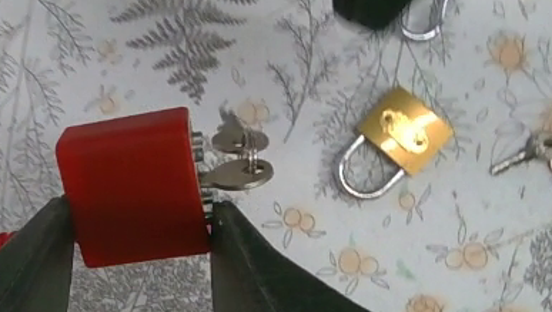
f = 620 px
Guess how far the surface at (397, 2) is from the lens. approx. 10.5 cm
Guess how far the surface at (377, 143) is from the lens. approx. 32.6 cm
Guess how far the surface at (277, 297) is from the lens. approx. 9.0 cm
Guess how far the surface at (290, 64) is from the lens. approx. 33.9 cm
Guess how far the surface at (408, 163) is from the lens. approx. 32.5 cm
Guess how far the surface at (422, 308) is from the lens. approx. 33.5 cm
